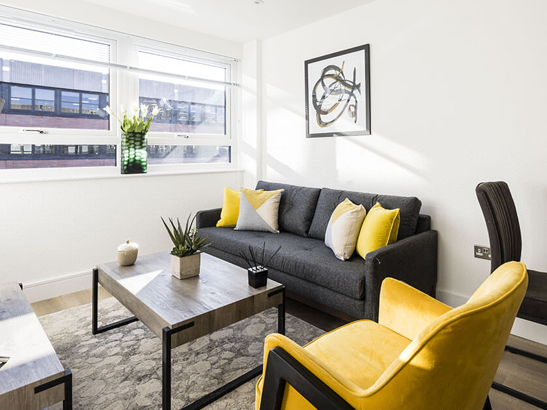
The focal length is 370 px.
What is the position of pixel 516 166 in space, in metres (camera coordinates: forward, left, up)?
(2.40, -1.58, 0.25)

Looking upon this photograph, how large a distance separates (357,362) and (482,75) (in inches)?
85.5

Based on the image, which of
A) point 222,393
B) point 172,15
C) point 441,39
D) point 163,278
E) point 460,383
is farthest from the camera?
point 172,15

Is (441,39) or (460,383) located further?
(441,39)

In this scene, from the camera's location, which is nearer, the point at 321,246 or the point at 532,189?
the point at 532,189

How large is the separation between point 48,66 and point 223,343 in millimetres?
2709

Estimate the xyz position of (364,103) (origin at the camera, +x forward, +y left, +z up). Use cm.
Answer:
(321, -79, 88)

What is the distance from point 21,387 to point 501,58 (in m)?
3.05

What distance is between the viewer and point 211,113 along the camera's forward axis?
4.26 m

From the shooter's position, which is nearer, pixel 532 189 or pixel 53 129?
pixel 532 189

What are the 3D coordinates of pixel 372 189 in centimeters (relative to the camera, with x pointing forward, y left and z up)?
(325, -87, 13)

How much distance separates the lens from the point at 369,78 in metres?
3.15

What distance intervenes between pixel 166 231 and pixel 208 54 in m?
2.00

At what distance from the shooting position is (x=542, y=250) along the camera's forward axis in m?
2.33

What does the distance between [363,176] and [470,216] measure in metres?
0.96

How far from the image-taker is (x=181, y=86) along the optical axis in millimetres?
3971

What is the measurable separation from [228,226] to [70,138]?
159 centimetres

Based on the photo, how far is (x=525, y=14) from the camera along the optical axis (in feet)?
7.55

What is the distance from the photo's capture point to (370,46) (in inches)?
123

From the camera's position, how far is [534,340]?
2.39 meters

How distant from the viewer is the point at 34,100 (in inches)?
121

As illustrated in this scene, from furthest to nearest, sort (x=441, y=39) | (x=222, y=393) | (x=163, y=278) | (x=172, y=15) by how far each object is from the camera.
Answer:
(x=172, y=15)
(x=441, y=39)
(x=163, y=278)
(x=222, y=393)

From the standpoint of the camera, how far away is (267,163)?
4.19 meters
